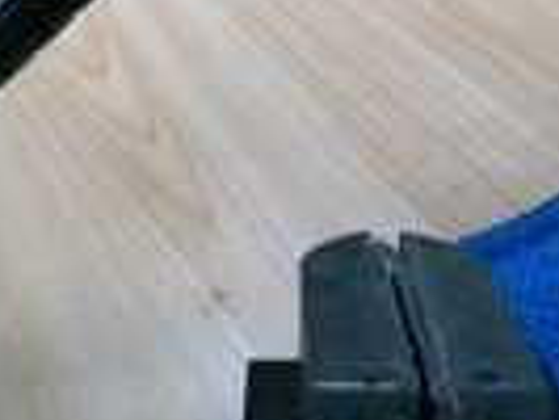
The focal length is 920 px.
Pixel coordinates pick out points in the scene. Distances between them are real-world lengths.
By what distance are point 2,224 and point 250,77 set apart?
3.86 inches

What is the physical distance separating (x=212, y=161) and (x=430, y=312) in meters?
0.20

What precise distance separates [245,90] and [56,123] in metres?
0.06

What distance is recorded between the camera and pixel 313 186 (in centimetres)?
27.8

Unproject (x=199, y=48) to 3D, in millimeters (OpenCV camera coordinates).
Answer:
(-28, -57, 328)

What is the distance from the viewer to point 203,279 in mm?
255

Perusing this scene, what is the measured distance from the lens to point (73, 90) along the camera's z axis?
314mm

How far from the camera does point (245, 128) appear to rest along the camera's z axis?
29.8cm

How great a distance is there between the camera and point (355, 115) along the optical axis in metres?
0.30

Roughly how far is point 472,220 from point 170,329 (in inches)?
3.68

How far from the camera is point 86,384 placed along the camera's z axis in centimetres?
23.2

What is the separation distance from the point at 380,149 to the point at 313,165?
22 millimetres

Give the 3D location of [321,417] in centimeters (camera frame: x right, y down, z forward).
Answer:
(0.4, 1.8, 7.7)

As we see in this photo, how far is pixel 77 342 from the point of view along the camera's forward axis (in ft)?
0.79

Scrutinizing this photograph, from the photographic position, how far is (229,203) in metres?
0.27

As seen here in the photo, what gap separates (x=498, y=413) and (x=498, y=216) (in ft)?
0.65

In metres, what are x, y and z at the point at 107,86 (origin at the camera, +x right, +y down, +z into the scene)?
(-0.058, -0.042, 0.315)

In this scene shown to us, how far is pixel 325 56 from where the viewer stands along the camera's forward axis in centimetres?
32.3
